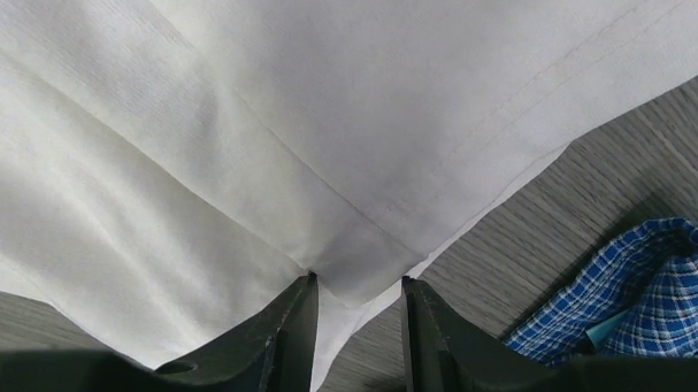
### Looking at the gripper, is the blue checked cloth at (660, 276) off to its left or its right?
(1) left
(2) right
(2) right

